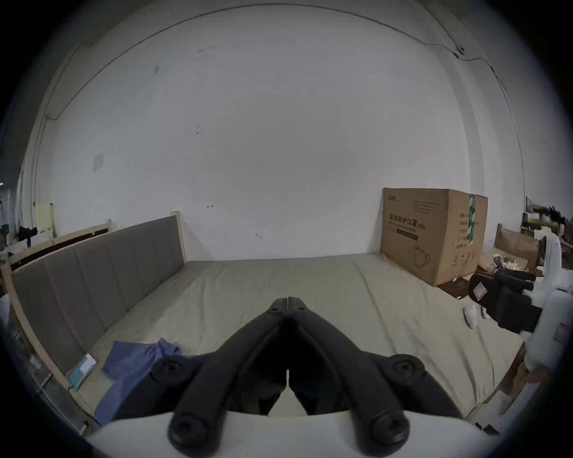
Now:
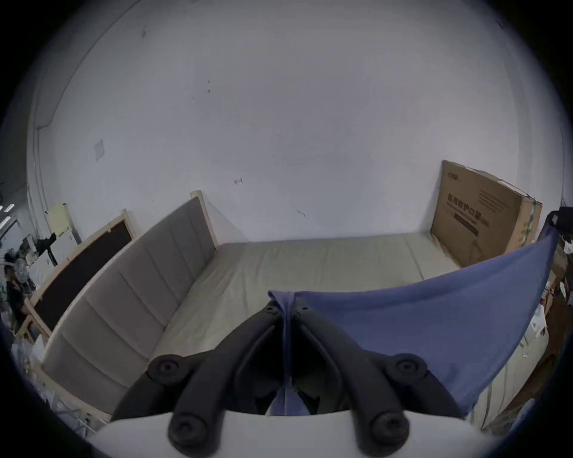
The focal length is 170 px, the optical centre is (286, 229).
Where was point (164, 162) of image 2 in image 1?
[153, 183]
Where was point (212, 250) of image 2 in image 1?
[180, 265]
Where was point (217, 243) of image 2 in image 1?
[186, 259]
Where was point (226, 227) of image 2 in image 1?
[196, 247]
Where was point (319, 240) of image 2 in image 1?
[273, 260]
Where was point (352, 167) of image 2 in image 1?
[301, 198]
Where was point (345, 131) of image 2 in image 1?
[295, 169]
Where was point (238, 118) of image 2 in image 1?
[216, 156]
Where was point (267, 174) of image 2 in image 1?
[233, 202]
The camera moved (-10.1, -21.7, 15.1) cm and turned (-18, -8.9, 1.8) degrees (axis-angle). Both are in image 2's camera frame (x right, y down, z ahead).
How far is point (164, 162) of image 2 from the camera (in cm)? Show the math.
Match in image 1: (153, 183)
Lens distortion: too large to triangulate
Depth ≈ 86.2 cm
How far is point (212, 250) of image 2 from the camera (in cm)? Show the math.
Match in image 1: (180, 265)
Lens distortion: too large to triangulate
Depth ≈ 102.3 cm
